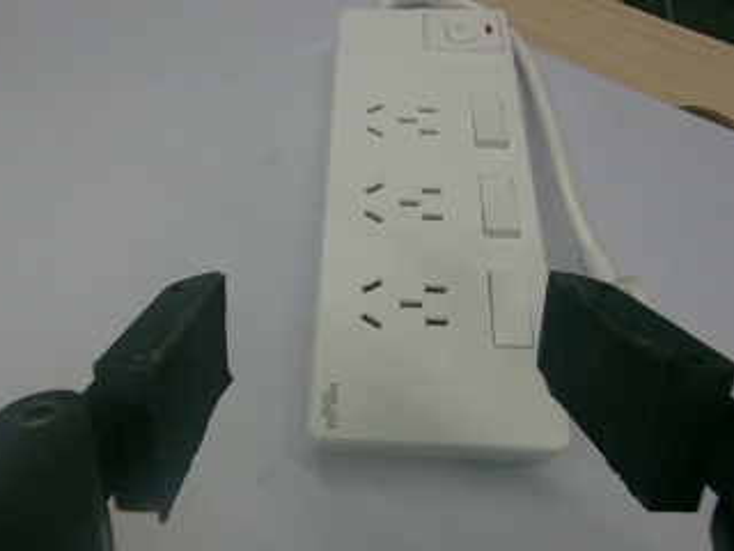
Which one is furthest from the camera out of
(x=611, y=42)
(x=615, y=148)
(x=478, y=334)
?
(x=611, y=42)

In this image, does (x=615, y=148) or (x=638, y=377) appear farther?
(x=615, y=148)

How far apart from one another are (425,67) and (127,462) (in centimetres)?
22.0

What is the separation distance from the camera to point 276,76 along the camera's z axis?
269mm

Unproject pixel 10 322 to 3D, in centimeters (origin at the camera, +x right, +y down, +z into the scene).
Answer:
(-15.0, 2.0, 20.1)

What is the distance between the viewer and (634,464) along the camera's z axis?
76 mm

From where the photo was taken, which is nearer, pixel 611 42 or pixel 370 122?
pixel 370 122

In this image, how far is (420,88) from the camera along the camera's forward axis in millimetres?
232

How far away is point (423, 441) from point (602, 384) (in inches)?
3.48

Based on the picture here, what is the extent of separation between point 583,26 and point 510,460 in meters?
0.28

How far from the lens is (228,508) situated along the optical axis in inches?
6.75

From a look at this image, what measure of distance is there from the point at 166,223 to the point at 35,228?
6.1 centimetres

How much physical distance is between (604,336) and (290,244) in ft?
0.52

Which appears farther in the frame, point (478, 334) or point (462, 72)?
point (462, 72)

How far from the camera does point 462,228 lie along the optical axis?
0.20 m

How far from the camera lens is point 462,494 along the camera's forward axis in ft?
0.58

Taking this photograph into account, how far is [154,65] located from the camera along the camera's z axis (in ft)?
0.89

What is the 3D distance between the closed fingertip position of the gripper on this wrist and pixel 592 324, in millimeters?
45

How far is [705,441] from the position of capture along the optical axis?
7.1 centimetres

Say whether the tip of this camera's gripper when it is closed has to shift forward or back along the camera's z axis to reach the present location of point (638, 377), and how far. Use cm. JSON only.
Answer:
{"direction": "back", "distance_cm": 3.8}

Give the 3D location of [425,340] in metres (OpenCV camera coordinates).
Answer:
(0.020, 0.023, 0.176)

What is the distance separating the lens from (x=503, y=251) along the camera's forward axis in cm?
19.3

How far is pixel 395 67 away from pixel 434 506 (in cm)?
19.1

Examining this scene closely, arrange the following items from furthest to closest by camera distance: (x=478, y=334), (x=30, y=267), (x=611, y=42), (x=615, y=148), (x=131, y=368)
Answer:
1. (x=611, y=42)
2. (x=615, y=148)
3. (x=30, y=267)
4. (x=478, y=334)
5. (x=131, y=368)

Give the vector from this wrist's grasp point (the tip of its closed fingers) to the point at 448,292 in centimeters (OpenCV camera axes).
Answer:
(2.7, 0.0, 7.2)

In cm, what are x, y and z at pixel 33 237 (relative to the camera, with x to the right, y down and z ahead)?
(-15.3, -1.7, 22.0)

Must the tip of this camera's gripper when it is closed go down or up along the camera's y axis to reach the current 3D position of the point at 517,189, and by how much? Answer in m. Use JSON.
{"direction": "up", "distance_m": 0.041}
